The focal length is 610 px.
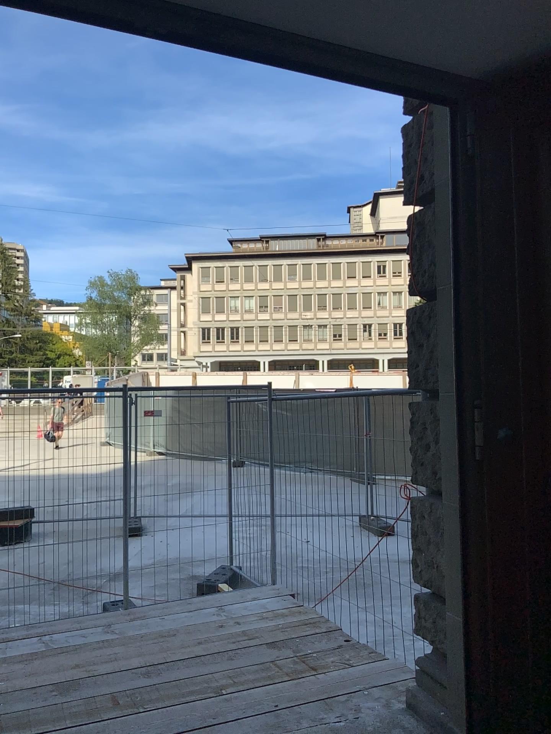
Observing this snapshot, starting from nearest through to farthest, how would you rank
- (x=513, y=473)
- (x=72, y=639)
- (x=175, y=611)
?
(x=513, y=473), (x=72, y=639), (x=175, y=611)

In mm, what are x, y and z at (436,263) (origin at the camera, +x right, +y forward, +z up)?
(745, 2814, 438)

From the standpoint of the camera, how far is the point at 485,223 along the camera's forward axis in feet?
7.78

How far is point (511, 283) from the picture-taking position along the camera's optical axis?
2.27 meters

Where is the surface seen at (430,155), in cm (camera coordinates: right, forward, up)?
(74, 292, 97)

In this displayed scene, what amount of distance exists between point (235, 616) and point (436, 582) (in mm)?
2057

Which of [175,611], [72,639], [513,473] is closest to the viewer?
[513,473]

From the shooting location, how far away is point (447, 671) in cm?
250

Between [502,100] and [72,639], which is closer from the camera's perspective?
[502,100]

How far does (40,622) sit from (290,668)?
2.01m

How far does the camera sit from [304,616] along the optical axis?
4.50 m

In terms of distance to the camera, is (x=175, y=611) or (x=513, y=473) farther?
(x=175, y=611)

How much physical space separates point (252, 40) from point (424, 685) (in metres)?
3.05

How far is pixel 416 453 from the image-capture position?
324 centimetres

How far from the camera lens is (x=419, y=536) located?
3197mm

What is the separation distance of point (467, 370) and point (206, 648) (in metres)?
2.69

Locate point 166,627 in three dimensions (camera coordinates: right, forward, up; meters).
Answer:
(-0.77, 4.35, -1.91)

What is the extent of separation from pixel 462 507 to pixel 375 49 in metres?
1.76

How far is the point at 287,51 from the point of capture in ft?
7.28

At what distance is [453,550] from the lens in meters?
2.44

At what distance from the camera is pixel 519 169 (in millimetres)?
2264

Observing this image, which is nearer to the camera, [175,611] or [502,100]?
[502,100]

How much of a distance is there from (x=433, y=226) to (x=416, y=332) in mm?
593
